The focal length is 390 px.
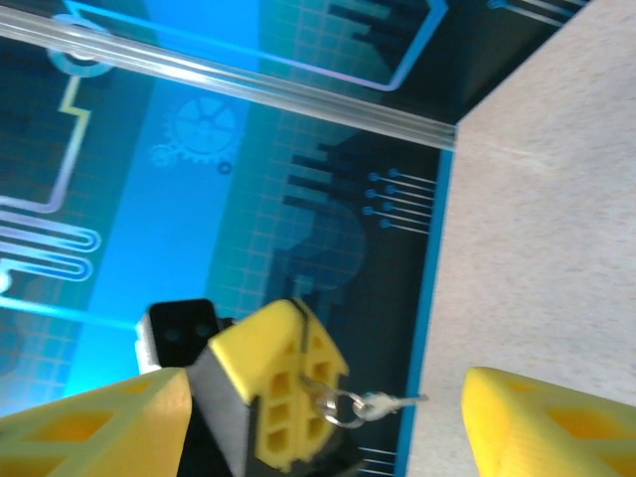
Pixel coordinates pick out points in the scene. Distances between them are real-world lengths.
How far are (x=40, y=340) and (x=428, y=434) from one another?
66.8 cm

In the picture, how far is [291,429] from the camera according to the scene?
0.156m

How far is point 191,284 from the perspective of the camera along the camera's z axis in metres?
0.717

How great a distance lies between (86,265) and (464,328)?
649mm

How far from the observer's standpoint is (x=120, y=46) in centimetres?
74.5

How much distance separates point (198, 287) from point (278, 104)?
397 millimetres

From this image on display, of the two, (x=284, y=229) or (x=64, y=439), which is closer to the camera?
(x=64, y=439)

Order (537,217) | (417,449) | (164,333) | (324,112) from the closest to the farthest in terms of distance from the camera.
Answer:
(164,333)
(537,217)
(417,449)
(324,112)

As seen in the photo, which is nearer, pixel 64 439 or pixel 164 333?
pixel 64 439

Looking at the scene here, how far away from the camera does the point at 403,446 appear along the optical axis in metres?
0.700

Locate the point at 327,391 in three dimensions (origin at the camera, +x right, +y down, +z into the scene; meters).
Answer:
(0.003, 0.060, 0.158)

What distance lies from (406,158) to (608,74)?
1.427 ft

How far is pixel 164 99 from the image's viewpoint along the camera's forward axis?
0.763 meters

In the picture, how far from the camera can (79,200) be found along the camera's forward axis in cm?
71.1

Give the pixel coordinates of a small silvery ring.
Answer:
(335, 408)

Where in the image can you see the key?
[390, 401]

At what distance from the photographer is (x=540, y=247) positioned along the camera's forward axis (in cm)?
44.2

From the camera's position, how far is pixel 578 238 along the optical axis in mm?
387

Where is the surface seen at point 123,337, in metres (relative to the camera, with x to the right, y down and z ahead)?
(-0.347, 0.168, 0.685)
